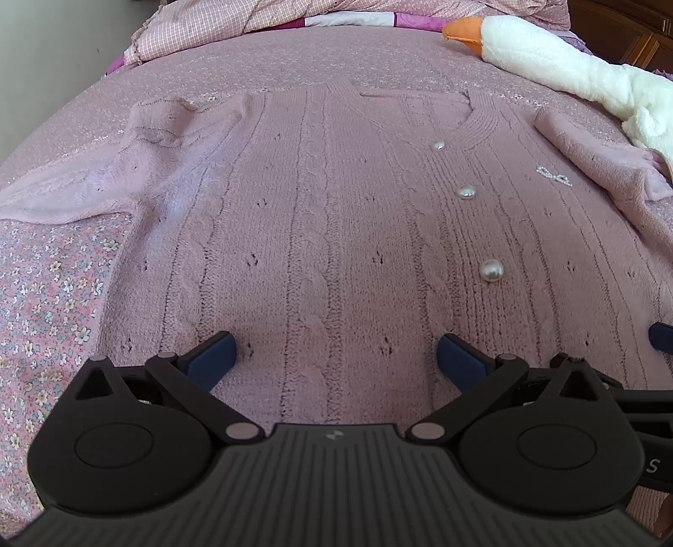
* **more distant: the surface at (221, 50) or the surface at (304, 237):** surface at (221, 50)
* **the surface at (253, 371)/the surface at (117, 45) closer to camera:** surface at (253, 371)
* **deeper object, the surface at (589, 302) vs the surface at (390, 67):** surface at (390, 67)
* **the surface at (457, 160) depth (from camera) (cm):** 23.3
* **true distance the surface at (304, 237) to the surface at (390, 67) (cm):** 38.5
